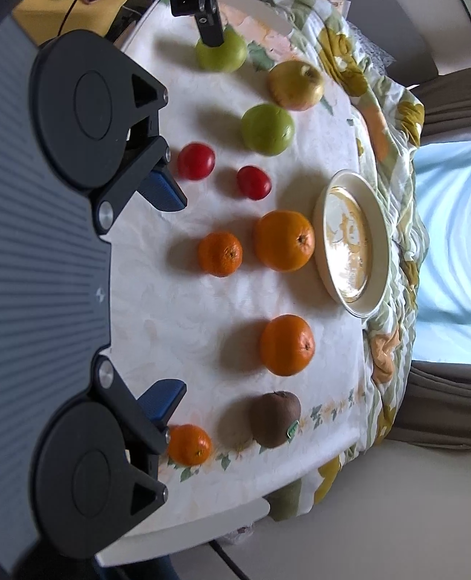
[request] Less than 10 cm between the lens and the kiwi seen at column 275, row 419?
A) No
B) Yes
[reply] A
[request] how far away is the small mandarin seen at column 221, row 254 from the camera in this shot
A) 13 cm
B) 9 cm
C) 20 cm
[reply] C
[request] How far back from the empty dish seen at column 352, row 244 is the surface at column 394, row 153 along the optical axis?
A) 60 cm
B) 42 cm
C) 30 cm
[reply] B
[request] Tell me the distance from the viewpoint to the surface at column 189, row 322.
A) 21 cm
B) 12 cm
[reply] A
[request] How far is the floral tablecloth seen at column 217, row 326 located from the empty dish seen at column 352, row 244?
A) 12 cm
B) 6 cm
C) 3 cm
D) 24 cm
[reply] D
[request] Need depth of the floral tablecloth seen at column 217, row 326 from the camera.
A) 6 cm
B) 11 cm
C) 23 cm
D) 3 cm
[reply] C
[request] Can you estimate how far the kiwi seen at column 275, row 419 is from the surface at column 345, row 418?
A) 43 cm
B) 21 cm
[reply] B
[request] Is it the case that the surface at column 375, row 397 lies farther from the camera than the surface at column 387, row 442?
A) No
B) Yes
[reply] A
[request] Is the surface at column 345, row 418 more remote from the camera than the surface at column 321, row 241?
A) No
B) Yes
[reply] B
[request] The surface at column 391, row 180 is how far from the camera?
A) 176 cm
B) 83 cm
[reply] B
